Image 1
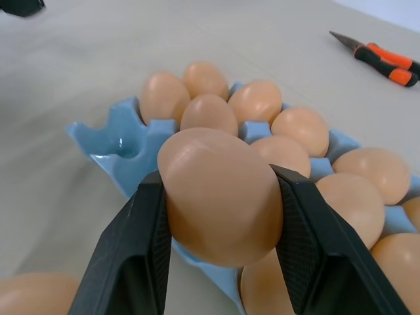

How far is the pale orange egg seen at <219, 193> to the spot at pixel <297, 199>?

2.1 centimeters.

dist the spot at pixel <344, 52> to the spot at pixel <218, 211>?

42.2 centimeters.

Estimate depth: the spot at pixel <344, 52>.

39.4 centimeters.

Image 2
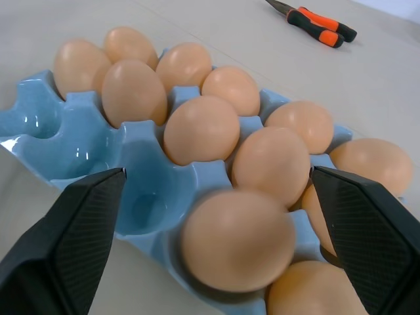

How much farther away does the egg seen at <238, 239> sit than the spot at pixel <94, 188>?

2.0 centimeters.

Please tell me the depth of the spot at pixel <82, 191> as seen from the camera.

7.1 centimeters.

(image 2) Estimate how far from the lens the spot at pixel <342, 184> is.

8.0 centimeters.

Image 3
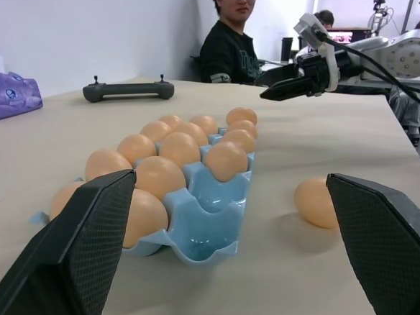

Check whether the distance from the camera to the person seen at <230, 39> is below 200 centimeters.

Yes.

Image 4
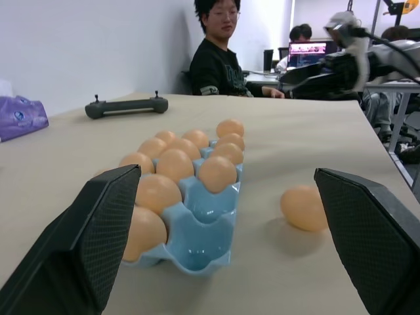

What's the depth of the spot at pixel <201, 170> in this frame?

26.6 centimeters.

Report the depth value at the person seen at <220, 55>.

121.8 centimeters.

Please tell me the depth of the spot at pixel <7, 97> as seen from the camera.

50.7 centimeters.

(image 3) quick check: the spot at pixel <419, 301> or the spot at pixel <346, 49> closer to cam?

The spot at pixel <419, 301>.

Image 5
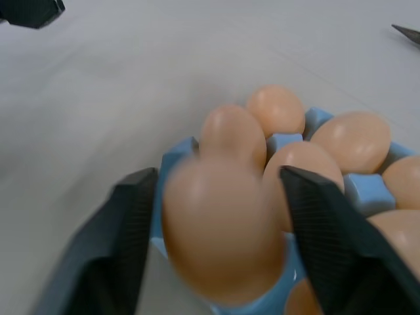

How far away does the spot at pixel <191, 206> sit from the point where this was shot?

7.8 centimeters.

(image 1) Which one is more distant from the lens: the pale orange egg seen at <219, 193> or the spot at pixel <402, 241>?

The spot at pixel <402, 241>.

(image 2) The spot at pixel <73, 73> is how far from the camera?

16.9 centimeters.

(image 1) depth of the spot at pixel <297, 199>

6.9 centimeters.

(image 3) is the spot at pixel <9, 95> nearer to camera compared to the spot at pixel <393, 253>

No.

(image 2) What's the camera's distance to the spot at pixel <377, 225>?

6.4 centimeters.

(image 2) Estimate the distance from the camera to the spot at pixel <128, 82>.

15.5 centimeters.

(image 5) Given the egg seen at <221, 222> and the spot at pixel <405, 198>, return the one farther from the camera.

The spot at pixel <405, 198>.

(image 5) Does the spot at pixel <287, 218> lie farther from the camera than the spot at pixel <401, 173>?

No.

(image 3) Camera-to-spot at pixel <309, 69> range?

39.2 centimeters.

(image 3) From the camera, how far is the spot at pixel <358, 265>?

8.2 centimeters.

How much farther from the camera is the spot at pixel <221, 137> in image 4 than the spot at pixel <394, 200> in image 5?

22.3 centimeters.

